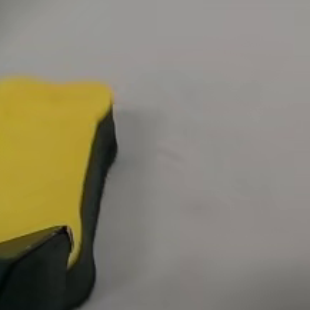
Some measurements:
Estimate how far the spot at pixel (x=44, y=270) lies from the spot at pixel (x=223, y=301) in the physical scene. A rough figure will do. Tell me briefly.
=> 54mm
distance the eraser seen at (x=24, y=177) and the spot at pixel (x=180, y=109)
A rough figure will do. Tell me briefly.
=> Looks like 60mm.
Let me know the depth of the eraser seen at (x=24, y=177). A rough figure will do. Tell me briefly.
=> 135mm from the camera.
